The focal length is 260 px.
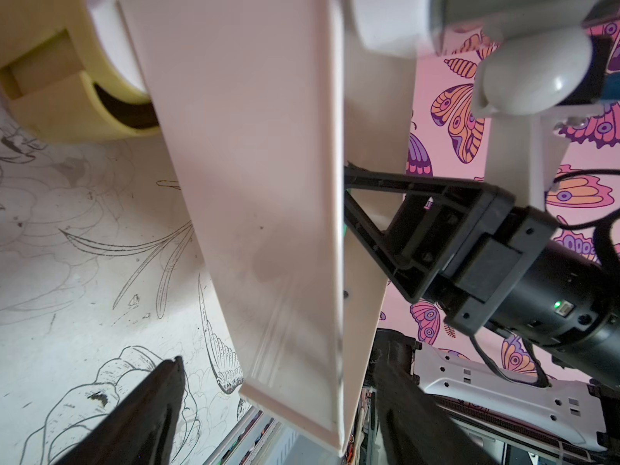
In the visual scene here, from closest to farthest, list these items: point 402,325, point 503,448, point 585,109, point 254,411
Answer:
point 585,109 < point 254,411 < point 503,448 < point 402,325

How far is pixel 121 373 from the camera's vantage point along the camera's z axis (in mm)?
141

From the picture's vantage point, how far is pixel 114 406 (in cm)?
13.9

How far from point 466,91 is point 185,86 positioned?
73.3 centimetres

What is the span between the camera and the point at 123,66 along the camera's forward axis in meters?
0.055

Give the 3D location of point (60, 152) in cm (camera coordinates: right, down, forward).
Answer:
(-11.4, -3.4, 10.6)

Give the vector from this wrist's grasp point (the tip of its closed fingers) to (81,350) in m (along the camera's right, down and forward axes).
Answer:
(-0.105, 0.007, 0.026)

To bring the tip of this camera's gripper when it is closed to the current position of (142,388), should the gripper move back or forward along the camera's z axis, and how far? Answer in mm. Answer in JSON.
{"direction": "back", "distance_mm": 24}

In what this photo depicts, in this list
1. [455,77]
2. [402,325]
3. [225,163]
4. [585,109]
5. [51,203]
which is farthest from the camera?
[402,325]

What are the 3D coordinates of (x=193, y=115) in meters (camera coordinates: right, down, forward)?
(-0.028, -0.026, 0.059)

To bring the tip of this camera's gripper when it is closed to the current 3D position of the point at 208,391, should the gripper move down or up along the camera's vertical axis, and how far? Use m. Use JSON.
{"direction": "down", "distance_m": 0.076}

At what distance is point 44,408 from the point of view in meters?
0.109

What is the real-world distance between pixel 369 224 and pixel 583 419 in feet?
1.366

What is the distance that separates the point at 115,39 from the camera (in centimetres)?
5.3

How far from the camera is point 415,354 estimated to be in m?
0.437

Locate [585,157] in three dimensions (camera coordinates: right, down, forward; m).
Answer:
(0.532, -0.138, 0.571)

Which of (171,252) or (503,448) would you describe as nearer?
(171,252)

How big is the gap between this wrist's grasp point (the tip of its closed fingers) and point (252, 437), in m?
0.257

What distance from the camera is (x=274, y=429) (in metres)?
0.329

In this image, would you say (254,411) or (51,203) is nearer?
(51,203)

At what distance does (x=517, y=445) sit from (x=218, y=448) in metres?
0.373

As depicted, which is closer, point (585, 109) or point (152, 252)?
point (585, 109)

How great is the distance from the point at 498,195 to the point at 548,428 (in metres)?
0.396

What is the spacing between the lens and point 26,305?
0.327ft

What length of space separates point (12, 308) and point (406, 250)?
0.587 feet

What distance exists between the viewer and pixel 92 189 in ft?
0.389

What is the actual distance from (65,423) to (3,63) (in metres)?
0.150
